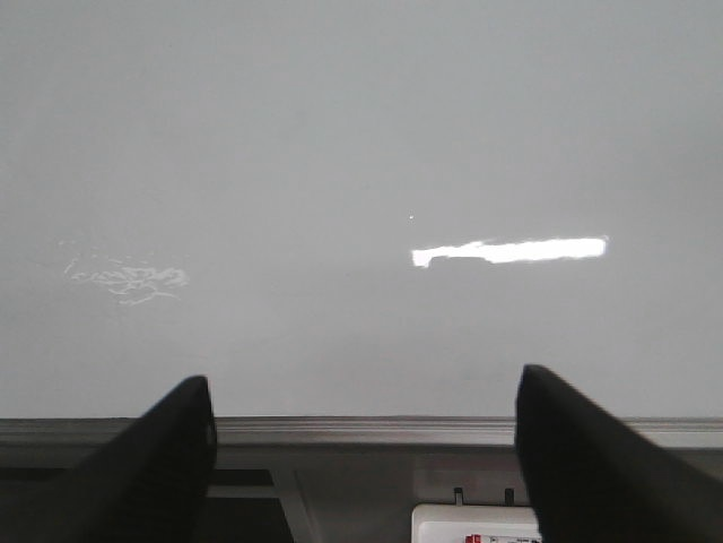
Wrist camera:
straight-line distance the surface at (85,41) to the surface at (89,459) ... 40 cm
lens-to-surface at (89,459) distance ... 8 cm
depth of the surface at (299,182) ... 37 cm
